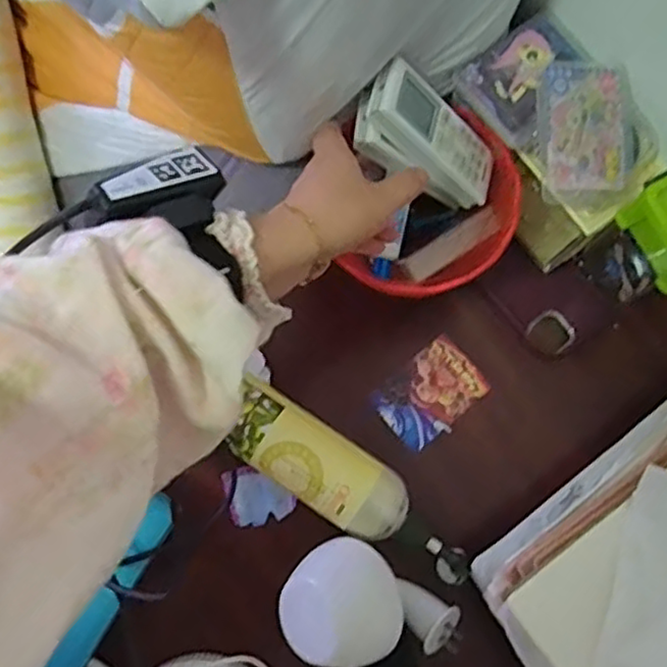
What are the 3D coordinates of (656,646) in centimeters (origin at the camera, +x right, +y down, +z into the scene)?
(21.1, 20.4, 44.8)

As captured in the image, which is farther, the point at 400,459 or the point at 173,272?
the point at 400,459

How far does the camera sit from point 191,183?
0.353m

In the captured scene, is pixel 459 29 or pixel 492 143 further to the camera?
pixel 492 143

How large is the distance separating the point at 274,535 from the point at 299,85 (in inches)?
13.57

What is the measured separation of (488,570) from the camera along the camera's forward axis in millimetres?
501

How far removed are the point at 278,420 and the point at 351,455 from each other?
0.201 feet

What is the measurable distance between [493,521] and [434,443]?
79mm

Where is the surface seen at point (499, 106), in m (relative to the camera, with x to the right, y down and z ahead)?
(0.124, -0.170, 0.514)

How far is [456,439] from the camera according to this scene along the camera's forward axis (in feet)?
1.909

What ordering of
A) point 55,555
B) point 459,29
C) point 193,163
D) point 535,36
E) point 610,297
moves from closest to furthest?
point 55,555 < point 193,163 < point 459,29 < point 535,36 < point 610,297

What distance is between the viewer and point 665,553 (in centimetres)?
45.4

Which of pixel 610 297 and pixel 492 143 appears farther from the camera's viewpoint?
pixel 610 297

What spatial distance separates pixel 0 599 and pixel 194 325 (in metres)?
0.134

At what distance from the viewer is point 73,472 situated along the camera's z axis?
0.913 ft

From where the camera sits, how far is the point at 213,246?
0.351 meters

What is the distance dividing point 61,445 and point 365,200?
22.1cm

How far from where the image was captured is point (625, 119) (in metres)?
0.512

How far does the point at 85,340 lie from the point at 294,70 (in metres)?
0.220

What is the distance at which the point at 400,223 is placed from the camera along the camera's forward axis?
0.537 metres

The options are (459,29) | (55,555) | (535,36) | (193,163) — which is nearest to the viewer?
(55,555)

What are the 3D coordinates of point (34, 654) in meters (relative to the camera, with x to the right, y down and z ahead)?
(-0.097, 0.104, 0.224)

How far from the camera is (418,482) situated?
1.857 feet
